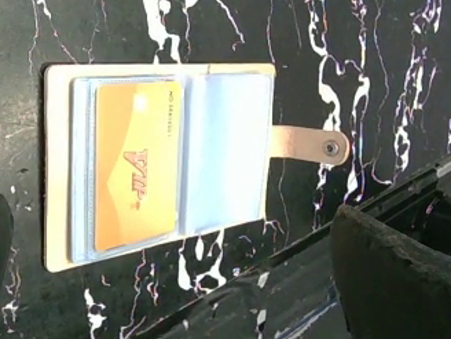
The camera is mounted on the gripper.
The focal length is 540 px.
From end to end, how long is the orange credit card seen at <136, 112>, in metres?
It's about 0.085 metres long.
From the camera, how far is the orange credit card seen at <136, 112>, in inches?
10.9 inches.
